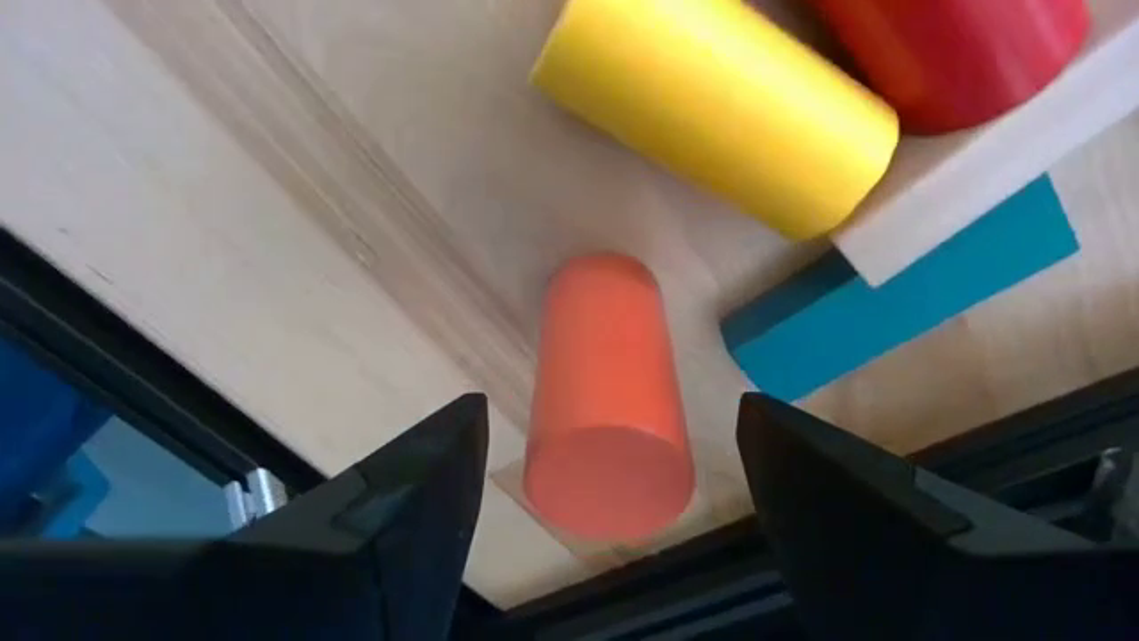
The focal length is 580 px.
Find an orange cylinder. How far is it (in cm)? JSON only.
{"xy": [605, 401], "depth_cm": 9.4}
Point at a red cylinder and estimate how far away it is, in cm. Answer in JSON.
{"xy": [963, 43], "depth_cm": 8.5}
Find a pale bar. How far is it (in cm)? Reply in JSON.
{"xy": [997, 161], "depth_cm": 9.3}
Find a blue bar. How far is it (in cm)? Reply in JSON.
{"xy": [908, 292], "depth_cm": 12.1}
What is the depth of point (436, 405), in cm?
16.5
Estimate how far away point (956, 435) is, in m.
0.16
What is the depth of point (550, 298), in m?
0.13
